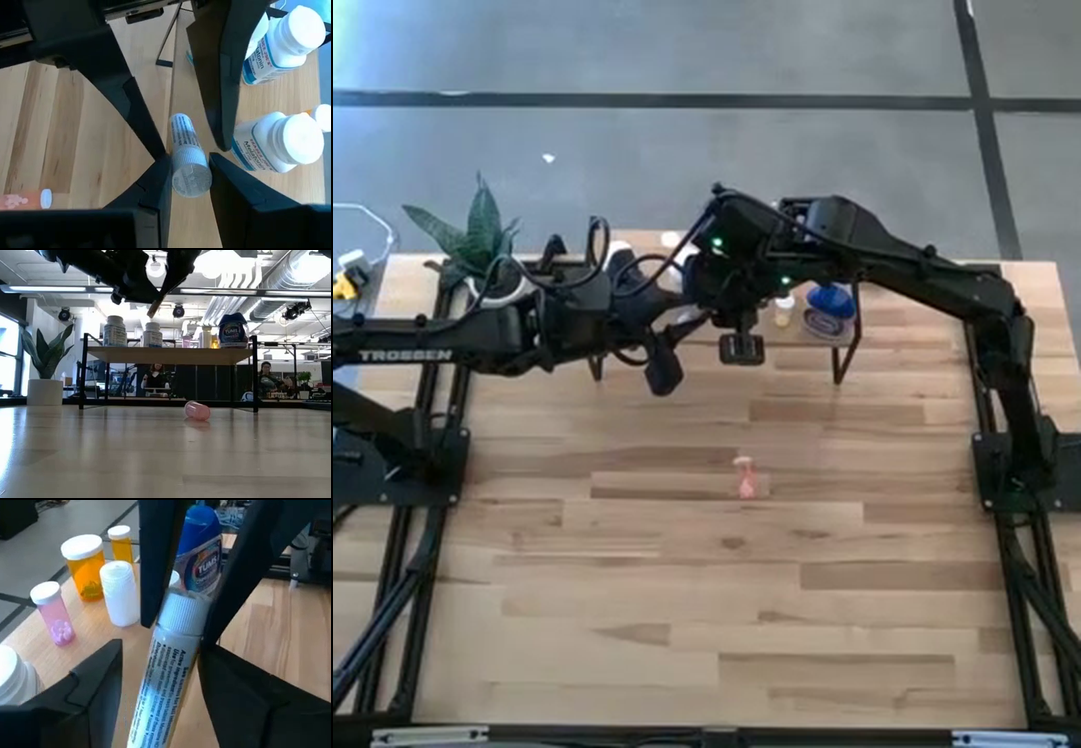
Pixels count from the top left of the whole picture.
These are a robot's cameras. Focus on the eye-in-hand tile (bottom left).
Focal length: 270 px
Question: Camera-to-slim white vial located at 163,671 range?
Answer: 4.0 inches.

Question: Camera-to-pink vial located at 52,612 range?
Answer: 9.8 inches.

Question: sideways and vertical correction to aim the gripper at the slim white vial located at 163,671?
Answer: Left by 0.1 inches and down by 0.1 inches.

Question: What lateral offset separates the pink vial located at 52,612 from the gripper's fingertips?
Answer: Left by 3.6 inches.

